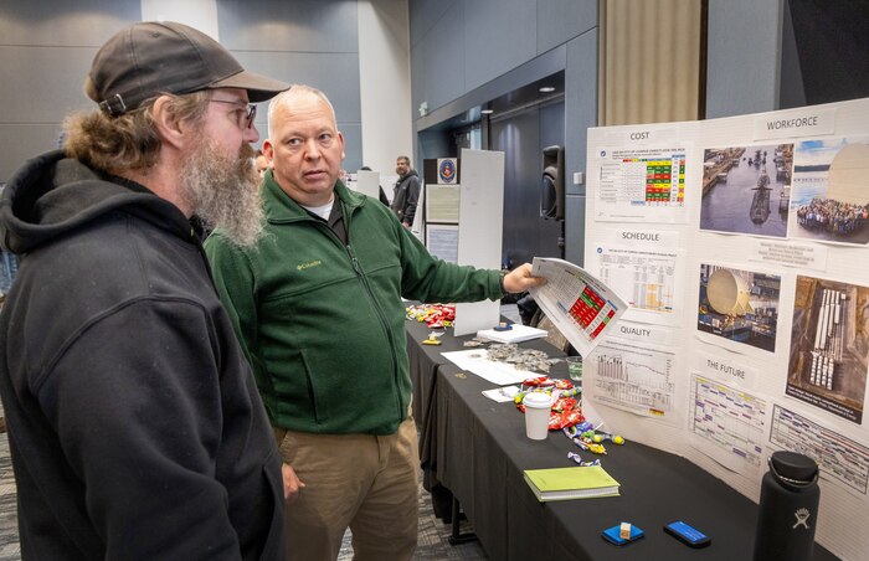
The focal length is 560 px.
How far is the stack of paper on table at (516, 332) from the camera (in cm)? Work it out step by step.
Edge pixels: (482, 340), (543, 329)
Actual size across the view ~ 28.8 cm
Size in pixels = sqrt((543 - 482)**2 + (340 - 329)**2) = 62 px
Distance = focal length * actual size / size in pixels = 560 * 28.8 / 62 = 260.1 cm
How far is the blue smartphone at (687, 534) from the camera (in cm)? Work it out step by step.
Edge pixels: (669, 523), (706, 546)
Actual size across the view ~ 8.8 cm
Size in pixels = sqrt((706 - 669)**2 + (546 - 523)**2) = 44 px
Distance = focal length * actual size / size in pixels = 560 * 8.8 / 44 = 112.0 cm
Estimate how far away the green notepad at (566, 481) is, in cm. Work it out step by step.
Edge pixels: (529, 486), (616, 480)
Actual size across the view ~ 20.1 cm
Size in pixels = sqrt((616 - 529)**2 + (486 - 480)**2) = 87 px
Distance = focal length * actual size / size in pixels = 560 * 20.1 / 87 = 129.4 cm
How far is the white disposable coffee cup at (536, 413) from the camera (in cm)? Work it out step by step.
Edge pixels: (540, 391), (532, 440)
Actual size across the view ~ 13.5 cm
Size in pixels = sqrt((540 - 532)**2 + (440 - 391)**2) = 50 px
Distance = focal length * actual size / size in pixels = 560 * 13.5 / 50 = 151.2 cm
